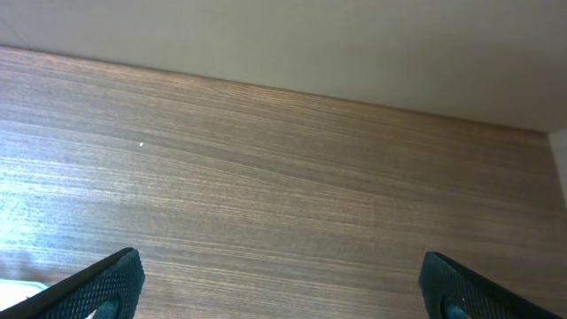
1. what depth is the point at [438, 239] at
about 37.7cm
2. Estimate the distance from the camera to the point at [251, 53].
about 33.7cm
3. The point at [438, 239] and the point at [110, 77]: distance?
about 47.6cm
